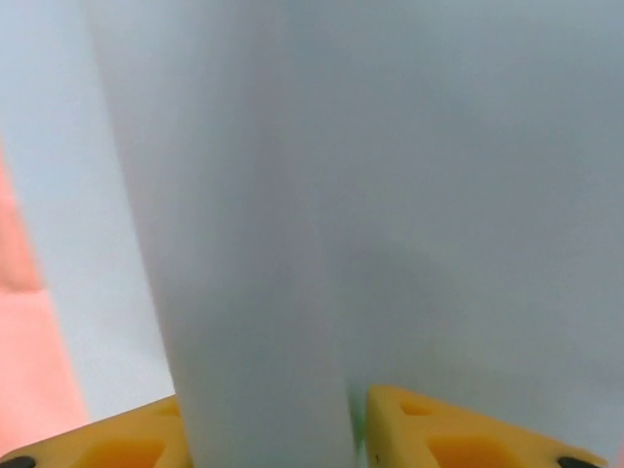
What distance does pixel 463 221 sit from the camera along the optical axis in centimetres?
9.3

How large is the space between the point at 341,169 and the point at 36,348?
0.083 m

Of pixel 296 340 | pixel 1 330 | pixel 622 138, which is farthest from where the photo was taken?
pixel 1 330

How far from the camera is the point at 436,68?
87 millimetres

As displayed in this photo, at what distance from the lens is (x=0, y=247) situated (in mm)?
105

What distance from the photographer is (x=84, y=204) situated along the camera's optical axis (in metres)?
0.101

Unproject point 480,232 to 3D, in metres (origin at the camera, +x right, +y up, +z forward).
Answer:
(0.033, 0.000, 0.093)

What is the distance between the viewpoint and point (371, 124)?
9.1cm

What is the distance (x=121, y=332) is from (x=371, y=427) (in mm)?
59

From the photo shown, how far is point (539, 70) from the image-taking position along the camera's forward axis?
0.281 feet

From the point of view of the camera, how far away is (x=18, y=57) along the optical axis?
9.5cm

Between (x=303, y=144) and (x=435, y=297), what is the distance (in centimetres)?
4.0

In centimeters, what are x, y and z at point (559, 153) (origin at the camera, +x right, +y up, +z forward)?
(4.5, 1.5, 8.9)

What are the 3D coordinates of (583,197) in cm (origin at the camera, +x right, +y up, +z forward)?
(5.1, 0.7, 9.0)

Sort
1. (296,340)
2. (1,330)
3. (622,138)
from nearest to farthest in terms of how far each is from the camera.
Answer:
1. (296,340)
2. (622,138)
3. (1,330)

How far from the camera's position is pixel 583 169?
8.9cm

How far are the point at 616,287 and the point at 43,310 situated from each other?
122 mm

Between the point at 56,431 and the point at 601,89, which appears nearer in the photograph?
the point at 601,89

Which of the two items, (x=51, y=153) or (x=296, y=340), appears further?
(x=51, y=153)

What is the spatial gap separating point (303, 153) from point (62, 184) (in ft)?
0.173

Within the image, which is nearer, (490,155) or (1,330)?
(490,155)

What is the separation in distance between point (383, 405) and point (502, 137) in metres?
0.053

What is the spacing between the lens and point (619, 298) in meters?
0.093
